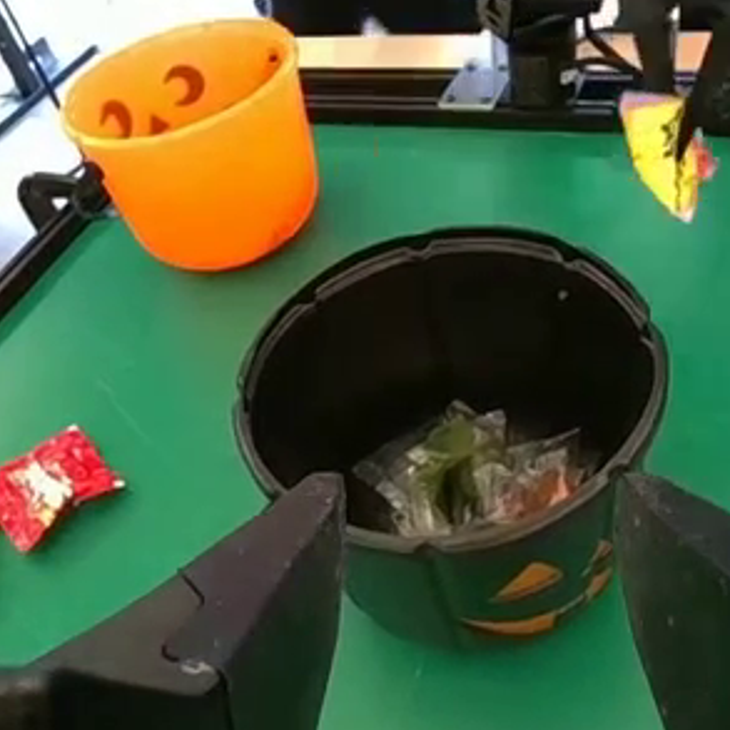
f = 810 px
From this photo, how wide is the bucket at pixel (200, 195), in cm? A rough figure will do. 15 cm
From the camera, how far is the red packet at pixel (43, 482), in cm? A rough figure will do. 49 cm
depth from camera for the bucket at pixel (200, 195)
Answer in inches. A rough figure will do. 22 in
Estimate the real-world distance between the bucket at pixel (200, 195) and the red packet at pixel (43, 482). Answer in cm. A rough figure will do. 21 cm
